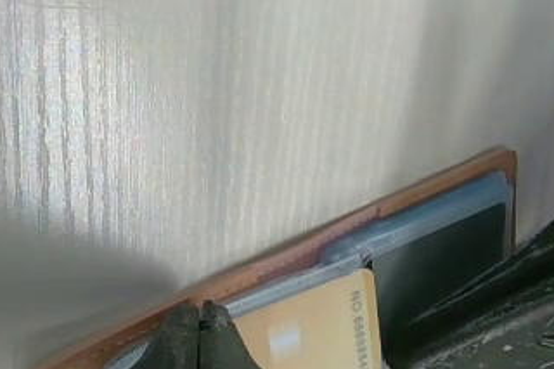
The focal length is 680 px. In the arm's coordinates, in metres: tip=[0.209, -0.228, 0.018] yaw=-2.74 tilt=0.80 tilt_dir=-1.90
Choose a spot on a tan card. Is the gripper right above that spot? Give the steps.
Tan card: pixel (315, 338)
Spot straight below the gripper: (181, 310)
Gap right in the image ≈ 0.035 m
Gap up in the image ≈ -0.014 m
Image right, in the arm's axes = (cos(yaw), sin(yaw)) = (cos(-2.74), sin(-2.74)) = (-0.920, -0.391)
Image up, in the arm's axes = (-sin(yaw), cos(yaw)) = (0.391, -0.920)
Move = gap right × image right + gap up × image up = 0.035 × (-0.920, -0.391) + (-0.014) × (0.391, -0.920) = (-0.038, -0.001) m
New position = tip + move = (0.209, -0.228) + (-0.038, -0.001) = (0.171, -0.229) m
Length of the move = √((-0.038)² + (-0.001)²) = 0.038 m
Lined up (within 0.02 m)? 0.038 ≥ 0.02, so no
